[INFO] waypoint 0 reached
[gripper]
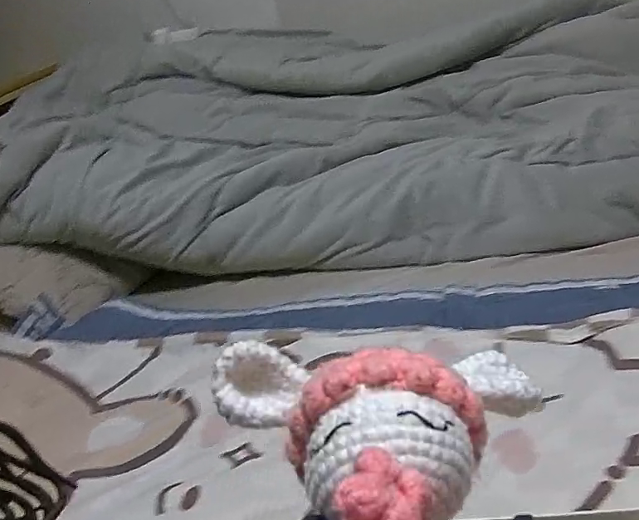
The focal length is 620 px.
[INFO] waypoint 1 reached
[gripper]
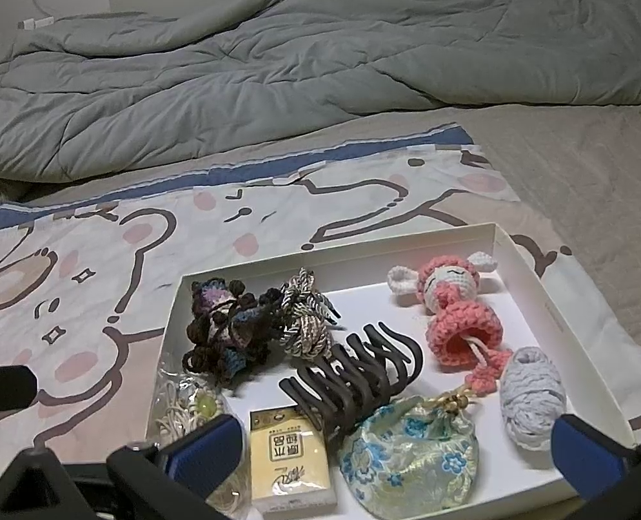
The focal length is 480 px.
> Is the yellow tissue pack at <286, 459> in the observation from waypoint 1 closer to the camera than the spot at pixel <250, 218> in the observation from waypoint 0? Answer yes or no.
Yes.
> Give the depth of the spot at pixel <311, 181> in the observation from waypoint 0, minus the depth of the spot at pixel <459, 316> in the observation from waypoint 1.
45.3 centimetres.
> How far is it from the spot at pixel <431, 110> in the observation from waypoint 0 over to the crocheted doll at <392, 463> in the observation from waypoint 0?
86.2 centimetres.
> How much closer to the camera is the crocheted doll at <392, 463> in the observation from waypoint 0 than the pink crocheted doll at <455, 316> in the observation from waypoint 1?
23.1 centimetres.
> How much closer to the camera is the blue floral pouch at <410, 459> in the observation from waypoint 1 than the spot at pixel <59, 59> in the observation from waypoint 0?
109.1 centimetres.
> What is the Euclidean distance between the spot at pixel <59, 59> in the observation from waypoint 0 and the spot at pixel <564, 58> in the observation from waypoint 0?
113.5 centimetres.
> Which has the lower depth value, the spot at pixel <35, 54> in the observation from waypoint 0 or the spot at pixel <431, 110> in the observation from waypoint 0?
The spot at pixel <431, 110> in the observation from waypoint 0.
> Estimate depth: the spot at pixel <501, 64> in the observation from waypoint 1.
83.2 centimetres.
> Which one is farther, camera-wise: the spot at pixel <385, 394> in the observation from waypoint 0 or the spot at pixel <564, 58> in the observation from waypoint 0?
The spot at pixel <564, 58> in the observation from waypoint 0.
